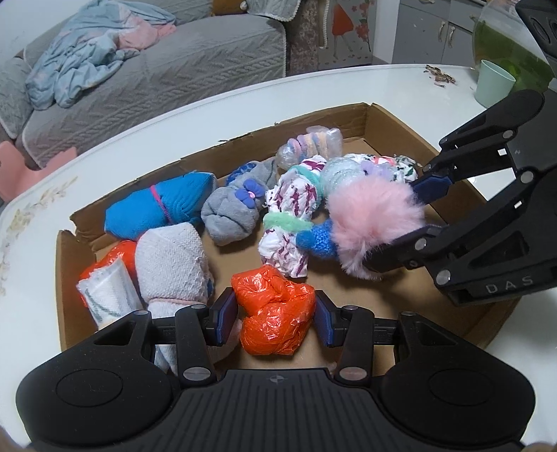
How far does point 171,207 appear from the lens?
0.167 metres

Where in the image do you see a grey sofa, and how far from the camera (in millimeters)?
(153, 80), 737 millimeters

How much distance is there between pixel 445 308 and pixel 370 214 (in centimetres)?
9.5

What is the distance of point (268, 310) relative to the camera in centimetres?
13.4

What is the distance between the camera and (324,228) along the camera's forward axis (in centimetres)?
16.2

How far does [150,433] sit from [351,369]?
0.053 m

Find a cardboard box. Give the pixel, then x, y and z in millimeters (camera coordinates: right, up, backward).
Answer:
(351, 117), at (70, 105, -234)

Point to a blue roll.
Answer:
[160,203]

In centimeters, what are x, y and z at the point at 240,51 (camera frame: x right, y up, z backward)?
(-13.7, 63.6, -80.8)

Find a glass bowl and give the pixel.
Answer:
[507,41]

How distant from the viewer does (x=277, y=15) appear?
73.4 cm

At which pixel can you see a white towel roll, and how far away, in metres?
(171, 264), 0.139 metres

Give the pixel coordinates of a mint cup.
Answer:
(495, 83)

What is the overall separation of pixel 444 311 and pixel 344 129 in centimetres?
18.6

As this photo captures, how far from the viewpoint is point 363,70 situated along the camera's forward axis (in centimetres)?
37.7

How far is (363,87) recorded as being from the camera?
1.114 ft

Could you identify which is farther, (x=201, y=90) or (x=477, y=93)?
(x=201, y=90)

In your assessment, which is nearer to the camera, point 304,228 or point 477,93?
point 304,228

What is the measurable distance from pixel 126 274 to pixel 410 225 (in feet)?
0.541

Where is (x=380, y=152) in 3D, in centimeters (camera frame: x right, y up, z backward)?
(10.0, 7.2, -23.9)

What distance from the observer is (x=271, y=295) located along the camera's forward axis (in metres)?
0.139

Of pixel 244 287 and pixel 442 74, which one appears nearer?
pixel 244 287

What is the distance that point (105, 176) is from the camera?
265mm
